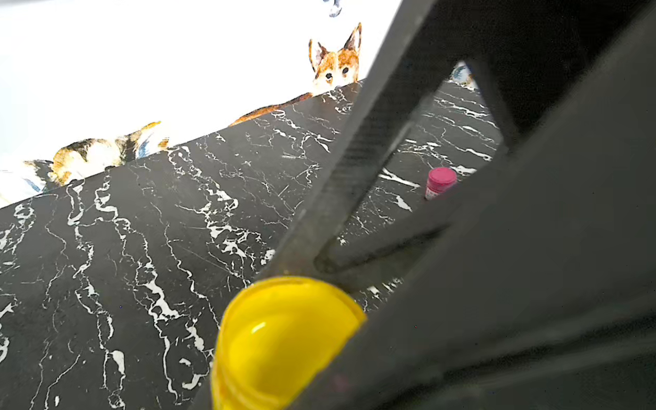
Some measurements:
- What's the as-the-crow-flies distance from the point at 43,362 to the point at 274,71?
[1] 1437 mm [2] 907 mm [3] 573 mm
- [3] 573 mm
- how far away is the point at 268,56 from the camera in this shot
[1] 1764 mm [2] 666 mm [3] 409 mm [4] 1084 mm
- [2] 666 mm
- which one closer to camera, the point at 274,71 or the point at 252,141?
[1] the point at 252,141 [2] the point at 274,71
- [1] the point at 252,141
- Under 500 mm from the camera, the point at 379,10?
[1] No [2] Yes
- [1] No
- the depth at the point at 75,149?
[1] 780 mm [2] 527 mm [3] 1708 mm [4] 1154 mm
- [2] 527 mm
